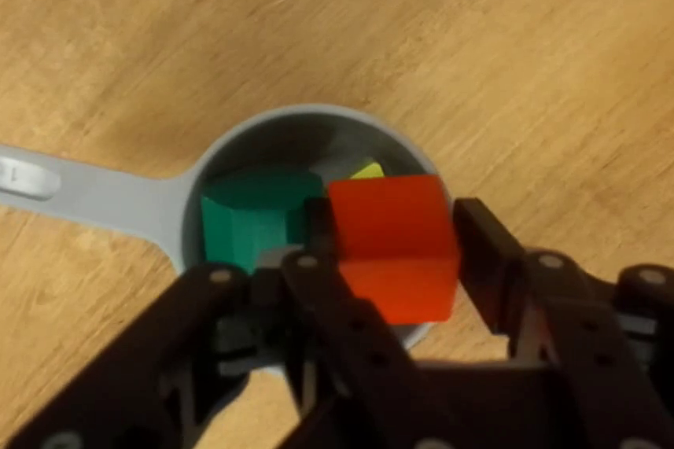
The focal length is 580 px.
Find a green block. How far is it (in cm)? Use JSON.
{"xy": [251, 200], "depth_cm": 16.4}
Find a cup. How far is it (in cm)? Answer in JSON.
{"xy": [76, 192], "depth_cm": 18.1}
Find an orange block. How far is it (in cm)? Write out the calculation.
Pixel: (398, 249)
Opposite edges: (386, 178), (409, 323)
Apparent size = sqrt((409 - 386)^2 + (323 - 178)^2) = 147 px
Actual size ≈ 4.0 cm
Depth = focal length * actual size / apparent size = 580 * 4.0 / 147 = 15.8 cm
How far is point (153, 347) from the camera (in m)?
0.097
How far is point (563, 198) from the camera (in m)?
0.223
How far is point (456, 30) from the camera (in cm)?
22.0
